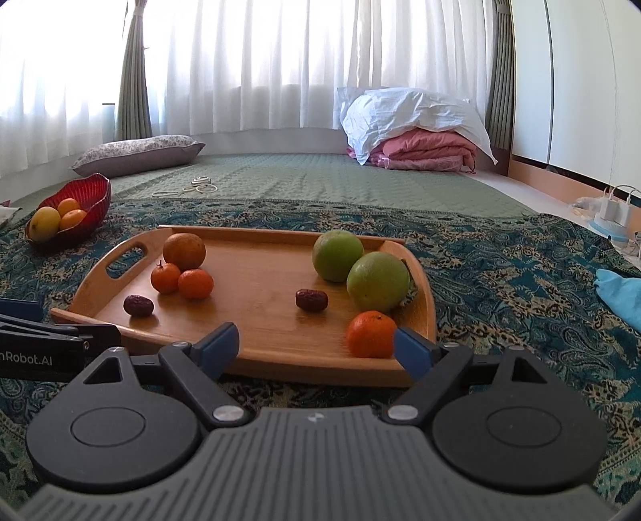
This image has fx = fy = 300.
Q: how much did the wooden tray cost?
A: i can't tell the tray's price from the photo.
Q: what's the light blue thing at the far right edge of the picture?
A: it looks like a crumpled piece of light blue cloth.
Q: Estimate how far the small orange near x=371, y=334 lies from the spot at pixel x=431, y=209 in the physical scene. Answer in a sentence.
A: The distance of the spot at pixel x=431, y=209 from the small orange near x=371, y=334 is about 550mm.
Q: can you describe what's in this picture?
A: a robot gripper faces a wooden tray of fruit on a dark patterned cloth, with a red bowl of fruit to the left and a pillow, folded bedding and sheer white curtains behind.
